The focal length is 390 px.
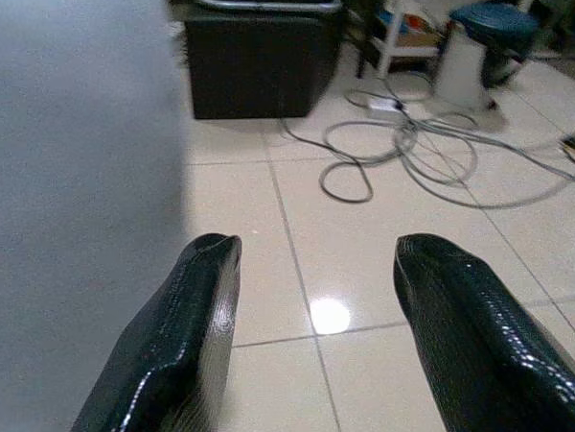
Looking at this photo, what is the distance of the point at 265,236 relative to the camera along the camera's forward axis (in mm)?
898

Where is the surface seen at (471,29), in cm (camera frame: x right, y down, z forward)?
(55.7, -56.3, 117.2)

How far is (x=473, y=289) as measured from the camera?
68mm

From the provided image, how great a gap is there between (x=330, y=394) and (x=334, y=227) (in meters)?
0.381

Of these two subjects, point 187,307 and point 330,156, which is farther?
point 330,156

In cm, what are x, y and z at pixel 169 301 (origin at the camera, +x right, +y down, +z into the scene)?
(-2.0, 1.5, 6.6)

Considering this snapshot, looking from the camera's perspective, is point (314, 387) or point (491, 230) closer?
point (314, 387)

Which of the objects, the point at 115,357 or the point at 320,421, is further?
the point at 320,421

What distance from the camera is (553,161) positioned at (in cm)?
117.8

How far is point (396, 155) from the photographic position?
1.139m

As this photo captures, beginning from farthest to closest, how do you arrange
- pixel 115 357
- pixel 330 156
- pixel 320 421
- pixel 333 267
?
pixel 330 156 > pixel 333 267 > pixel 320 421 > pixel 115 357

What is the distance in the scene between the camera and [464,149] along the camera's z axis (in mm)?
1189

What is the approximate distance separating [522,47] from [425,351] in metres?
1.387

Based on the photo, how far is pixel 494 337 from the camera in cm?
6.1

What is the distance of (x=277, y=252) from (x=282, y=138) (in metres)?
0.417

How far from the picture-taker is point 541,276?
2.884ft

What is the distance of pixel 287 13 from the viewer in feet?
3.360

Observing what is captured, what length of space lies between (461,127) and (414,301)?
1337 millimetres

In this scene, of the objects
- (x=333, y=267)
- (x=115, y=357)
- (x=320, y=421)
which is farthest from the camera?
(x=333, y=267)

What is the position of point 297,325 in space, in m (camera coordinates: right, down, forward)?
(0.019, 0.214, 0.764)

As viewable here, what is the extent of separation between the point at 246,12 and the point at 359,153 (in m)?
0.484

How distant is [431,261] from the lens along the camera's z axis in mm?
80
